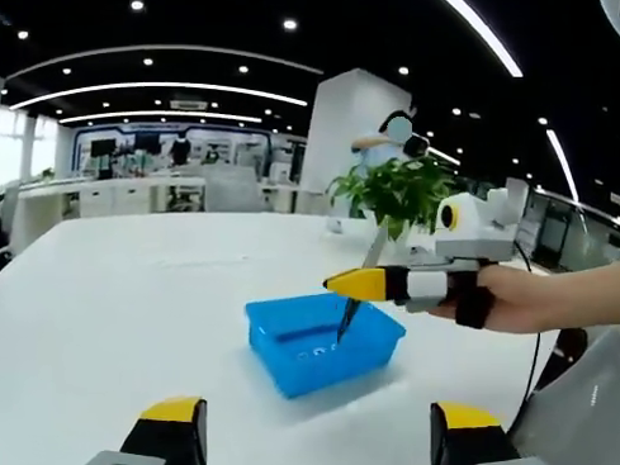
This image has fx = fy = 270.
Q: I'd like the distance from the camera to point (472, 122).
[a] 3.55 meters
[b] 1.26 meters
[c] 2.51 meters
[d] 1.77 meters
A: a
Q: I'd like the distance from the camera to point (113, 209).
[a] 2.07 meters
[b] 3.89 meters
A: a
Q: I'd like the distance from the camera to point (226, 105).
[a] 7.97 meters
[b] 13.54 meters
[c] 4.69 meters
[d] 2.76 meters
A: c
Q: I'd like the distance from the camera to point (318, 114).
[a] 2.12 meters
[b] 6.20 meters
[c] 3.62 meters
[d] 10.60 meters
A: c
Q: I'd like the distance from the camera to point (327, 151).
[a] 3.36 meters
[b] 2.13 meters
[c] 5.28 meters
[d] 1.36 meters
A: a
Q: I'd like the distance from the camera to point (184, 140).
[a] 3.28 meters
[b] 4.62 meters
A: b
